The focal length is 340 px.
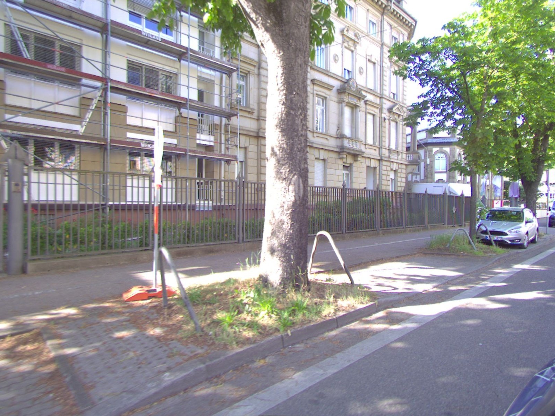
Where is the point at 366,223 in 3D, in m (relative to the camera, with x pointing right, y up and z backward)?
(4.28, -0.71, -16.73)

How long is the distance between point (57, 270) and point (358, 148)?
20.4m

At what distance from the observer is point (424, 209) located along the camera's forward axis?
18.6 metres

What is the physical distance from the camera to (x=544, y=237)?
16.2 metres

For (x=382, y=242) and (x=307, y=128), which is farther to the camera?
(x=382, y=242)

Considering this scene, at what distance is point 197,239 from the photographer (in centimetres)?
943

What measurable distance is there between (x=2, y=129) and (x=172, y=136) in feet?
19.7

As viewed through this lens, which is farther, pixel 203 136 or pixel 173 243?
pixel 203 136

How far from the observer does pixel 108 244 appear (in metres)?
7.81

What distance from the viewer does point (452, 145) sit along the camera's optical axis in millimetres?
37541

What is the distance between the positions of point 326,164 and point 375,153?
568 cm

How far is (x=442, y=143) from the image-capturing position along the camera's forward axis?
1490 inches

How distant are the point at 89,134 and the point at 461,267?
12595 millimetres

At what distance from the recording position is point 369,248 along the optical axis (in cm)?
1075

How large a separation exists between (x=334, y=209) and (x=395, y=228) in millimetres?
4495

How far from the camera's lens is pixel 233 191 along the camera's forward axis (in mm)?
9714

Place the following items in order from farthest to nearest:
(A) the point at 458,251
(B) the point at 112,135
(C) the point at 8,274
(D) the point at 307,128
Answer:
(B) the point at 112,135
(A) the point at 458,251
(C) the point at 8,274
(D) the point at 307,128

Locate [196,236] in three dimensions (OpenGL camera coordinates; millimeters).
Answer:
(-2199, -731, -9280)

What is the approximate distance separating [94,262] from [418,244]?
10.1m

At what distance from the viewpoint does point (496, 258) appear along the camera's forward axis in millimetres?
9826

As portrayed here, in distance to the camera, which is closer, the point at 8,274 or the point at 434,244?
the point at 8,274

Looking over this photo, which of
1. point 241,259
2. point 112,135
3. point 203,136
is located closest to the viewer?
point 241,259

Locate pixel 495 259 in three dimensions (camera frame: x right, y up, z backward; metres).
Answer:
(6.12, -1.38, -9.84)
